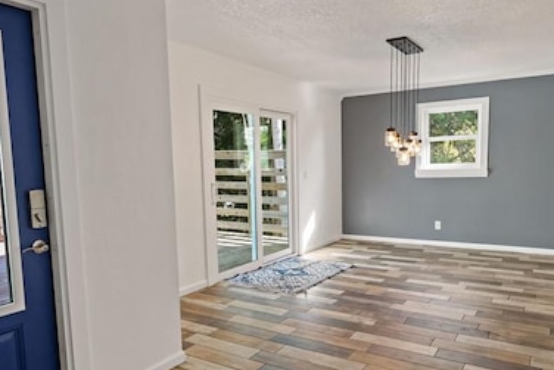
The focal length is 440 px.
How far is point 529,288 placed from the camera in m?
4.30

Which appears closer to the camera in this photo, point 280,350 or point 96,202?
point 96,202

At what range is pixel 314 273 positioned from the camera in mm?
5029

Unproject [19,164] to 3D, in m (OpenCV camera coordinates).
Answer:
(-1.19, -0.09, 2.07)

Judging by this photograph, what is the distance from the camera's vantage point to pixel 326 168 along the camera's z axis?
6825 millimetres

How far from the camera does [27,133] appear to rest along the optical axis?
2096 millimetres

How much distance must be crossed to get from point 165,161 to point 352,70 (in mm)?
3319

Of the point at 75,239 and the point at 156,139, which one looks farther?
the point at 156,139

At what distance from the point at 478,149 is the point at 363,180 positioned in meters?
1.73

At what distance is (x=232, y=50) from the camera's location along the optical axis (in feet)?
14.7

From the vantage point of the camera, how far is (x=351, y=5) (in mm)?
3167

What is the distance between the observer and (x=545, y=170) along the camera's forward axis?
18.7 ft

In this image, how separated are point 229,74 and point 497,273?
368cm

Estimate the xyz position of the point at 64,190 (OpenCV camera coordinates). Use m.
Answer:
(-1.03, 0.03, 2.15)

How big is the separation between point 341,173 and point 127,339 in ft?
17.2

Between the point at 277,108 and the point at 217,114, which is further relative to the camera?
the point at 277,108

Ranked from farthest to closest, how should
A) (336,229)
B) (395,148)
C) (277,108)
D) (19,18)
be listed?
(336,229) → (277,108) → (395,148) → (19,18)

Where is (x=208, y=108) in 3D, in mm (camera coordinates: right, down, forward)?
(-702, -774, 4587)

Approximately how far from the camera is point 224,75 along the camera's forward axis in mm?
4795

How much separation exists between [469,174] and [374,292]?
2.83 meters

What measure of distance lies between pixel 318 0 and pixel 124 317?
238cm

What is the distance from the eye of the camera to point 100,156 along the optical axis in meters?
2.33

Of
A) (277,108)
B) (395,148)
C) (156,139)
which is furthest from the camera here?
(277,108)
